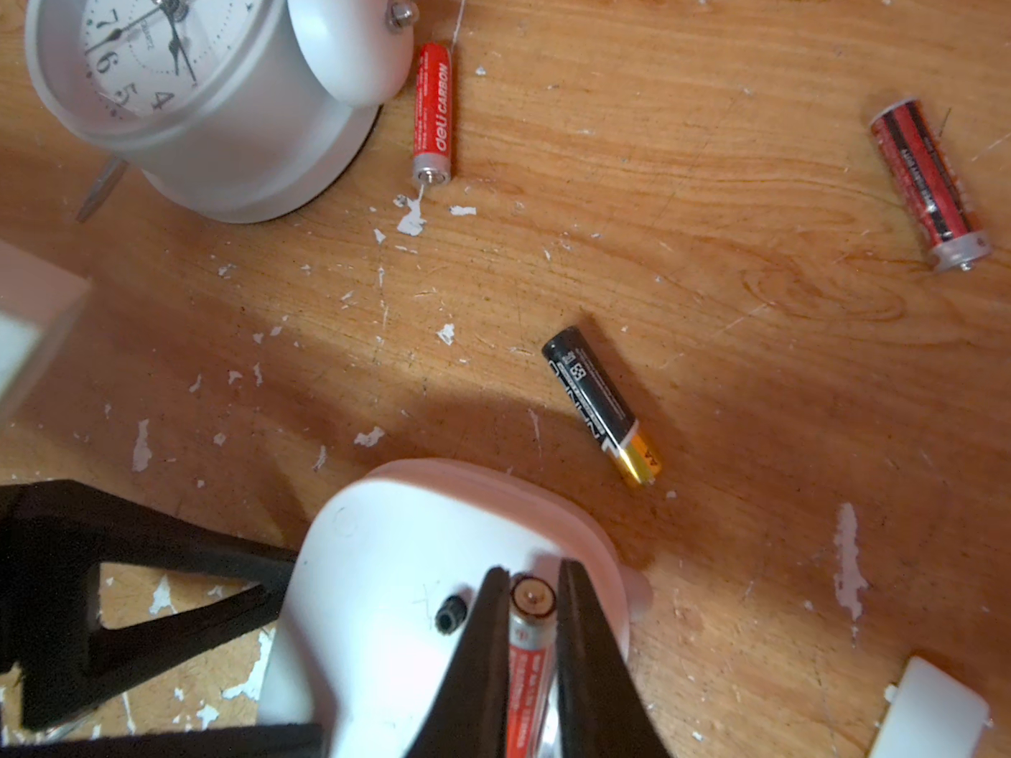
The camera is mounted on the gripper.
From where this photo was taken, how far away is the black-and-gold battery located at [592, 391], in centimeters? 14.6
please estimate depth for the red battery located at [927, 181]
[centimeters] 13.6
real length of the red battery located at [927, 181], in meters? 0.048
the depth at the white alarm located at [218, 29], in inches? 6.3
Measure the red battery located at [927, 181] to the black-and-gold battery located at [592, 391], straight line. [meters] 0.110
